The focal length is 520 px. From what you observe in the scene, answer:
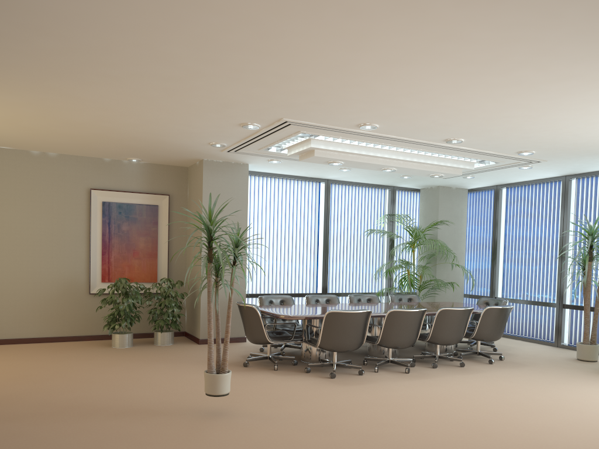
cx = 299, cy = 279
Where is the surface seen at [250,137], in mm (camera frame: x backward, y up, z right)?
(-6730, 1849, -637)

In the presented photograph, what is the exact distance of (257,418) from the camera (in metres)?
4.71

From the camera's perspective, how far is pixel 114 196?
8.66 m

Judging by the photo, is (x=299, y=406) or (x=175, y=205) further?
(x=175, y=205)

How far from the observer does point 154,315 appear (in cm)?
828

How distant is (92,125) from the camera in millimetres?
6357

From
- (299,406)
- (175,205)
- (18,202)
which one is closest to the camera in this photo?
(299,406)

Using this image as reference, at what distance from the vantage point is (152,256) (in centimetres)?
897

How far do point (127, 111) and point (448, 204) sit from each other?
7186 mm

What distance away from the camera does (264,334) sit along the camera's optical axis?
264 inches

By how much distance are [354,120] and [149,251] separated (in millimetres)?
4686

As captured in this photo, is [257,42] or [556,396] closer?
[257,42]

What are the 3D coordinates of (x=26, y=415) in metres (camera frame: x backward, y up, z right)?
(-4.63, -1.22, -2.45)

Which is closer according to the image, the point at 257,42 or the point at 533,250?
the point at 257,42

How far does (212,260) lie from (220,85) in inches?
63.5

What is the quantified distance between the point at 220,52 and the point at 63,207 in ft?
17.9

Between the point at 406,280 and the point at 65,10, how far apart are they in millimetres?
8484

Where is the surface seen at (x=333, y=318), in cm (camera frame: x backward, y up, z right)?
(-626, -48, 42)

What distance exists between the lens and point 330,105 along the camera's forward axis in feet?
17.3

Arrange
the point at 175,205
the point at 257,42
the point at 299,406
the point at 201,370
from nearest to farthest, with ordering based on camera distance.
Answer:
1. the point at 257,42
2. the point at 299,406
3. the point at 201,370
4. the point at 175,205

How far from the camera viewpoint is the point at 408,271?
964 centimetres

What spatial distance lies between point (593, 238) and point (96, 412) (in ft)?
23.6

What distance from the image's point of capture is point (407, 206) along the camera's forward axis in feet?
37.2
